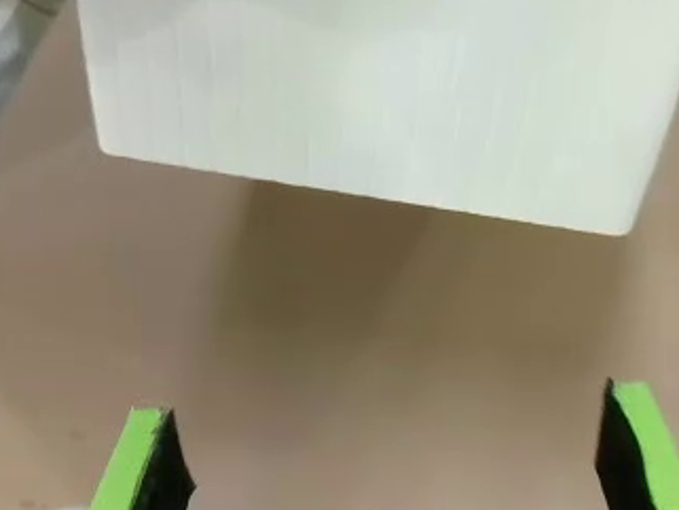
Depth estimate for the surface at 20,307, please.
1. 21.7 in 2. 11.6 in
1
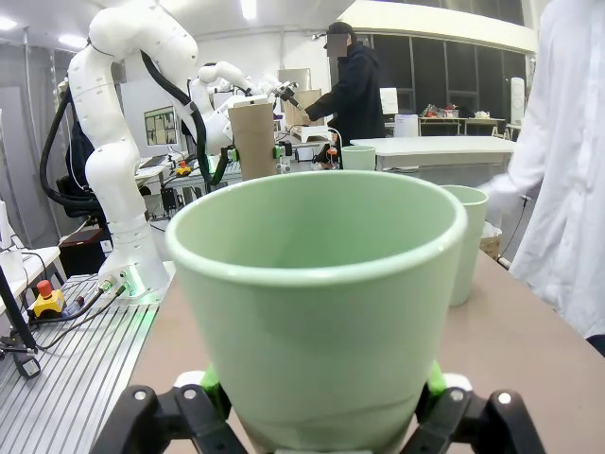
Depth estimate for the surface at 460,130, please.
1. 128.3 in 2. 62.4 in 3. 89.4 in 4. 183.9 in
4
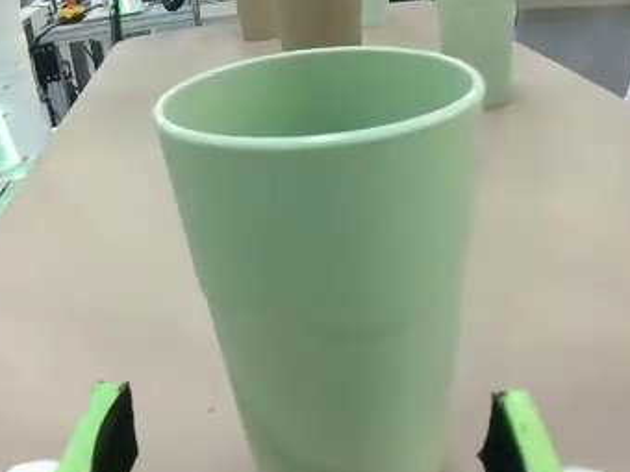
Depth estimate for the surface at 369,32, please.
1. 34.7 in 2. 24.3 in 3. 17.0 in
1
